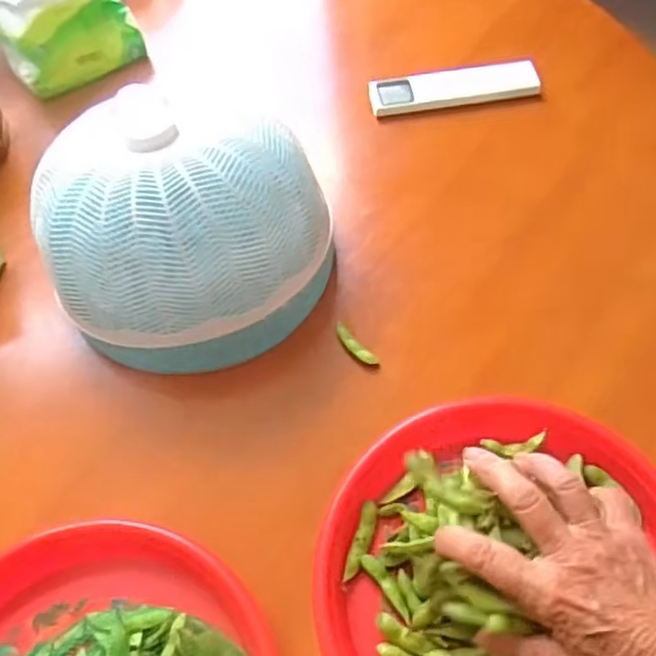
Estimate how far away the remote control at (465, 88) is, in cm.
72.5
